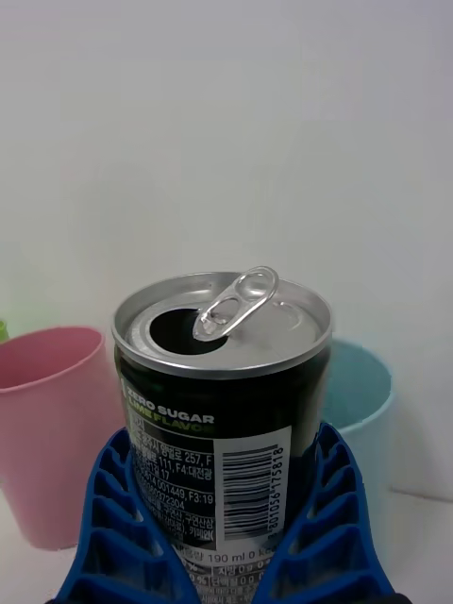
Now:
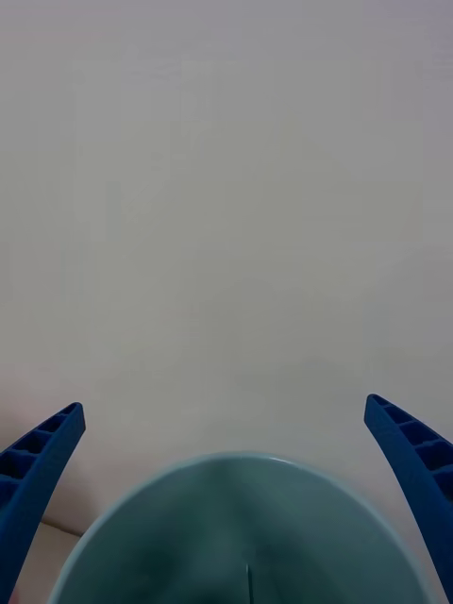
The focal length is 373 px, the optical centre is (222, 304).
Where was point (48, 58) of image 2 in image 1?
[173, 115]
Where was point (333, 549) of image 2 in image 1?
[348, 387]
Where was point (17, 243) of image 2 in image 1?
[143, 224]
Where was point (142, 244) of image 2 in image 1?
[225, 217]
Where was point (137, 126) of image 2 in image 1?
[224, 148]
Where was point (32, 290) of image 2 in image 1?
[150, 254]
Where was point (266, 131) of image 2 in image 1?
[298, 146]
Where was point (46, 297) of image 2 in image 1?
[160, 258]
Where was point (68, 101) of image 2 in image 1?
[184, 137]
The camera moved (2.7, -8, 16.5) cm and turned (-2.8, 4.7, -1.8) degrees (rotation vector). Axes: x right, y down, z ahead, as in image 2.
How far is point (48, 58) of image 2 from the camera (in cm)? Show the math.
Same point in image 1: (173, 115)
Lens distortion: too large to triangulate
Depth ≈ 22.2 cm
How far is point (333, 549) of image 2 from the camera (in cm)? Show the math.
Same point in image 1: (348, 387)
Lens distortion: too large to triangulate
Depth ≈ 22.1 cm
